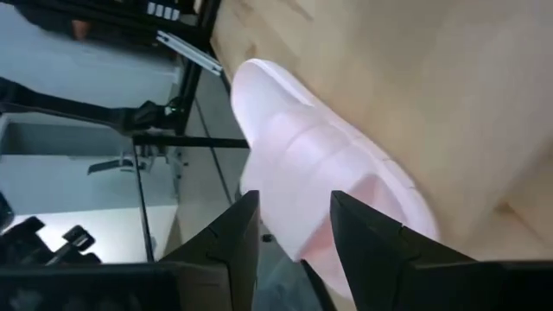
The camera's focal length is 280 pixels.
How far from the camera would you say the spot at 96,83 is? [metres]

3.74 metres.

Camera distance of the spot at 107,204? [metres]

3.50 metres.

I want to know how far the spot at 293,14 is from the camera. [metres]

0.36 metres.

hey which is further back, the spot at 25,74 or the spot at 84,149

The spot at 84,149.

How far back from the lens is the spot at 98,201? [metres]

3.47 metres.

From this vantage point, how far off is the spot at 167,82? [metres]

4.12 metres.

